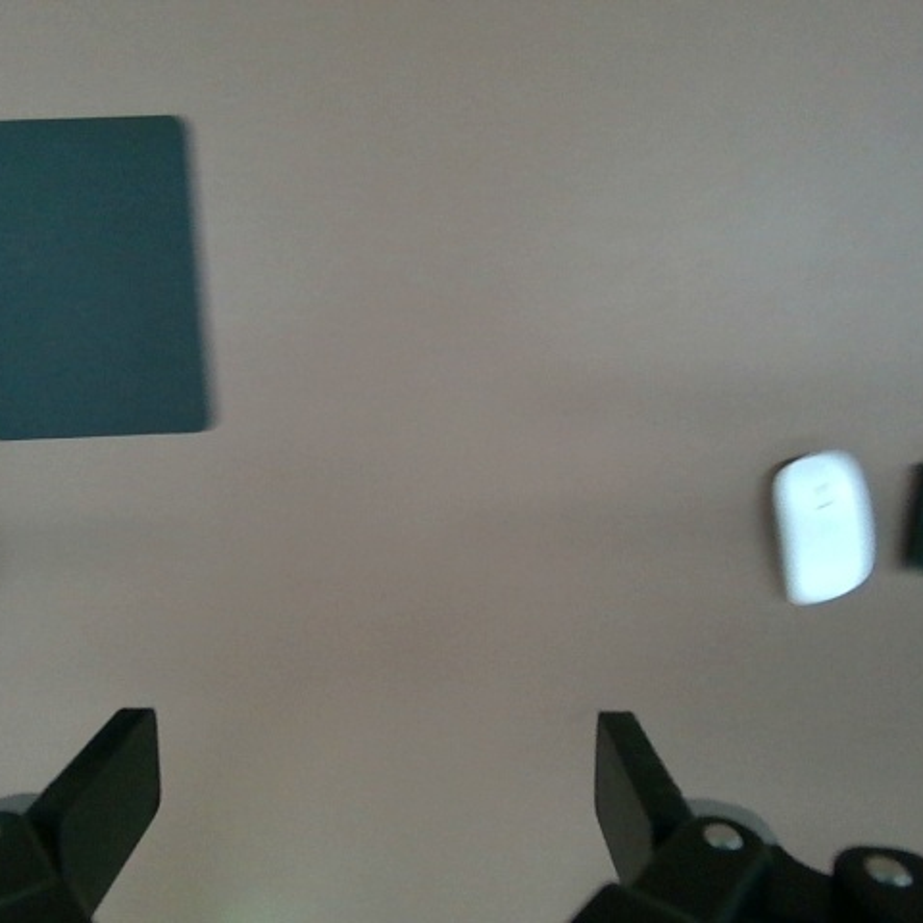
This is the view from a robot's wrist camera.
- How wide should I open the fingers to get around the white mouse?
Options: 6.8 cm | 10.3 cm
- 6.8 cm
